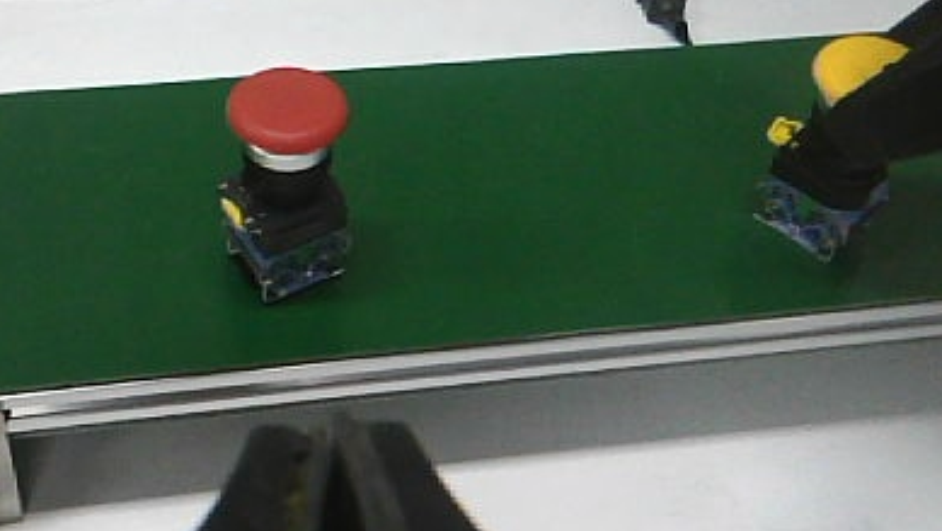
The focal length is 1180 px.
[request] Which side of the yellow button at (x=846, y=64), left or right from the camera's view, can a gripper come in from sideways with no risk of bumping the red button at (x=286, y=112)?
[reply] right
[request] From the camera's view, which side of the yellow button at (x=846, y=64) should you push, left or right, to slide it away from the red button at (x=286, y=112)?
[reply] left
